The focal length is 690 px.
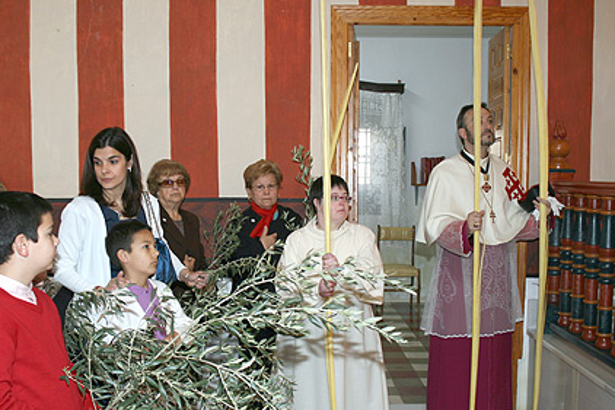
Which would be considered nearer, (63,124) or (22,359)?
(22,359)

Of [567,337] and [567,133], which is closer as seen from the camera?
[567,337]

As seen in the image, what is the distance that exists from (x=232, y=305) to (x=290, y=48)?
328cm

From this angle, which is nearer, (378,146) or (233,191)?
(233,191)

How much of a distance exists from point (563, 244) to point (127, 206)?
2.71m

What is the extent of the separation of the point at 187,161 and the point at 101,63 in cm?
90

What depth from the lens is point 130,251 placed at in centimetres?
250

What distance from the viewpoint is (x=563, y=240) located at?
4.28m

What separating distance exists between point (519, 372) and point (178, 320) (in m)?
2.93

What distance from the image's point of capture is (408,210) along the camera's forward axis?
928cm

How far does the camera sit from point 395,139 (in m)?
9.21

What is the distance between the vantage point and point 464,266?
4052 mm

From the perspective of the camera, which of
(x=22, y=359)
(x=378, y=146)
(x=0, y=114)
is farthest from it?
(x=378, y=146)

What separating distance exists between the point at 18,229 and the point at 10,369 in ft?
1.19

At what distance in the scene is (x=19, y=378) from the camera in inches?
67.8

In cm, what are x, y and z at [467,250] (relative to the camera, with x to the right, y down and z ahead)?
(88, 25, 387)

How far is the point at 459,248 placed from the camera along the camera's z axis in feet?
12.8

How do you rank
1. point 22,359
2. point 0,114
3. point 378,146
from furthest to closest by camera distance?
point 378,146
point 0,114
point 22,359

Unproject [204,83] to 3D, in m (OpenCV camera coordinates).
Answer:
(-0.72, -0.84, 4.84)

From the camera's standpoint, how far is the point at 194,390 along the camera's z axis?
168cm

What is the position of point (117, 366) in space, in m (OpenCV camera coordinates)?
(-0.51, 0.44, 1.83)

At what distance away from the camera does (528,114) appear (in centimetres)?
481

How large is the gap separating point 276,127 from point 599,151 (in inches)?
88.3
